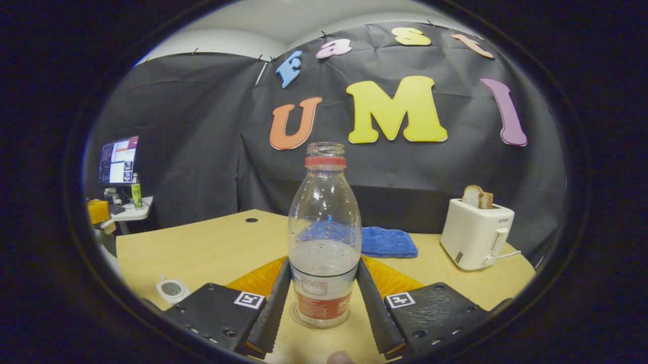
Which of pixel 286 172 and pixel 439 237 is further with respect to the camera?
pixel 286 172

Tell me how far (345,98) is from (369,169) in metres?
0.360

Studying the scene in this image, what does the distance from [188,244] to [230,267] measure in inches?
8.04

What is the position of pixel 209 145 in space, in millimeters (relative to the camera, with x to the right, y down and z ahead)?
(-639, -342, 760)

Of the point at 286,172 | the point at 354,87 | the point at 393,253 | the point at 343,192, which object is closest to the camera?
the point at 343,192

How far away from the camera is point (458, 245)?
0.277 m

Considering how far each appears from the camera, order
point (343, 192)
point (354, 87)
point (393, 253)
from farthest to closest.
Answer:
point (354, 87)
point (393, 253)
point (343, 192)

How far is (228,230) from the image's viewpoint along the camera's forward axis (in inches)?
20.23

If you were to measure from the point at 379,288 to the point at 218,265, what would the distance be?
35.0 centimetres

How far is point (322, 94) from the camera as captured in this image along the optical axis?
64.2 cm

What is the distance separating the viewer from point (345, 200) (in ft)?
0.346

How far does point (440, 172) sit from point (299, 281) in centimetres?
52.3

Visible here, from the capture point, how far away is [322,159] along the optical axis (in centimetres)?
10.2

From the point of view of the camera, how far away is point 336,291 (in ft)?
0.340

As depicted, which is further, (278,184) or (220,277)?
(278,184)

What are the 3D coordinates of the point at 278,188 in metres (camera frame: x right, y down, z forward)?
(-0.203, -0.049, 0.785)

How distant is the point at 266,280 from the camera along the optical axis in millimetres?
93

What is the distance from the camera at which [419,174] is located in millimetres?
462

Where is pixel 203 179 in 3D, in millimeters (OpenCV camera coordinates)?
(-660, -118, 766)

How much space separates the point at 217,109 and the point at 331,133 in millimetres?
757

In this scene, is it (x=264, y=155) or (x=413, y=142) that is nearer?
(x=413, y=142)

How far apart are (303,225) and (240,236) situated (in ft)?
1.474

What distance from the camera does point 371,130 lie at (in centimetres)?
53.5
